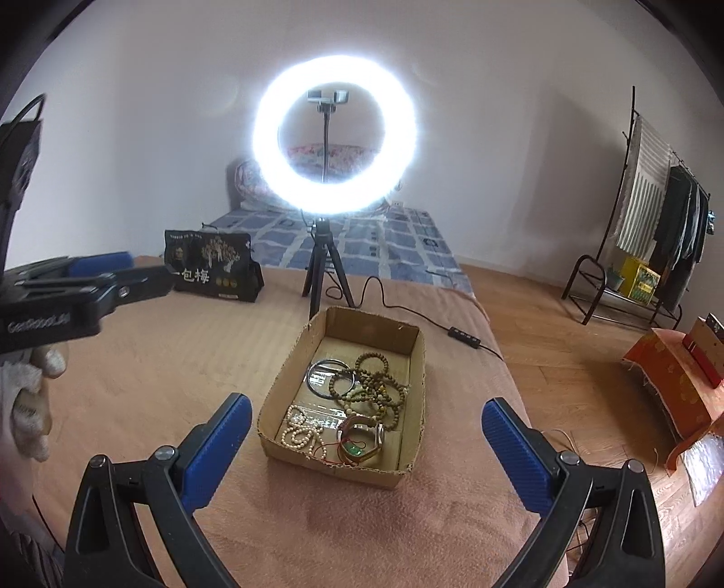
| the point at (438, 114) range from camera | 1285 mm |
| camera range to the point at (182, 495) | 53 mm |
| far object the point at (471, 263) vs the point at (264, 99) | the point at (471, 263) |
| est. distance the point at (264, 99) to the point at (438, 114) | 1403 mm |
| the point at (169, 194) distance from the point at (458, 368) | 1000 mm |
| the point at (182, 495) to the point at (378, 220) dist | 1285 mm |
